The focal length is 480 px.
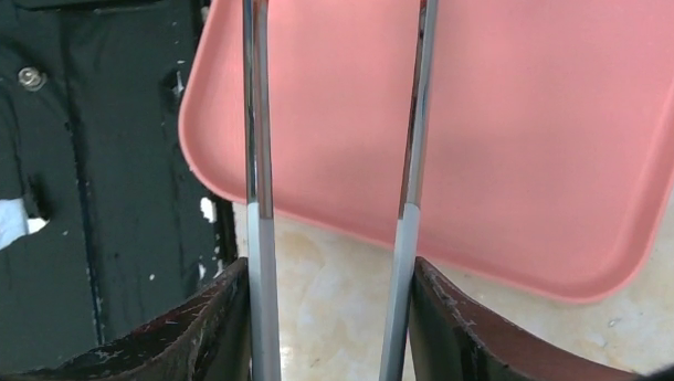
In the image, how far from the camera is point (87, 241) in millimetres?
224

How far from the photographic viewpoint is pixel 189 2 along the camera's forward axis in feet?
0.730

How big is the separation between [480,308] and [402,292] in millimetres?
36

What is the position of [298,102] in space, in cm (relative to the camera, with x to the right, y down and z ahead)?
(-1.7, -4.1, 22.2)

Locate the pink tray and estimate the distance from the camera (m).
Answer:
(540, 99), 0.221 m

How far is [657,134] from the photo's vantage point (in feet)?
0.719

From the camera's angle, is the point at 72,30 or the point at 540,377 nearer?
the point at 540,377

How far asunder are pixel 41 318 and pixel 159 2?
157 millimetres

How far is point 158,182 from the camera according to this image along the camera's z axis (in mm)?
225

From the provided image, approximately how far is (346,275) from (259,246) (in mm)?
103

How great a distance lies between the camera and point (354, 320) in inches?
9.01

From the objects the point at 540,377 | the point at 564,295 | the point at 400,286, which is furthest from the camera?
the point at 564,295

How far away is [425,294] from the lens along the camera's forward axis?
11.7 cm

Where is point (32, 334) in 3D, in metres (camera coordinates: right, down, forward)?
(-0.143, 0.068, 0.224)

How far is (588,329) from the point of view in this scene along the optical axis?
227 millimetres

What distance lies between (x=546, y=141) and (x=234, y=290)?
16.9cm

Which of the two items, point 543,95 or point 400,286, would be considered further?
point 543,95

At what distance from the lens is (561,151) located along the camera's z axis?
221 mm
